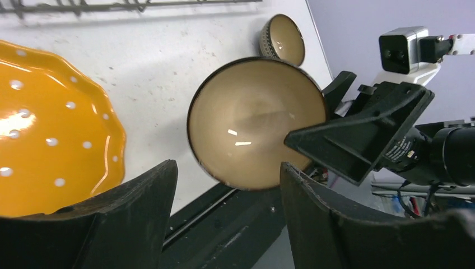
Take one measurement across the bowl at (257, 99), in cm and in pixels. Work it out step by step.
True span ≈ 12.6 cm
Edges: (229, 185), (278, 60)
Span in the image = √((278 − 229)² + (185 − 60)²) = 134 px
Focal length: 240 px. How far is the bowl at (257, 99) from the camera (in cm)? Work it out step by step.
Distance = focal length × true span ÷ span in the image = 240 × 12.6 ÷ 134 = 22.6 cm
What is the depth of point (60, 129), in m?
0.24
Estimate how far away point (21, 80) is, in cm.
22.5
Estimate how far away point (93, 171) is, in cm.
25.6
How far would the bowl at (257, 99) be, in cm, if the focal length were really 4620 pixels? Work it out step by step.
Distance = focal length × true span ÷ span in the image = 4620 × 12.6 ÷ 134 = 434.4 cm
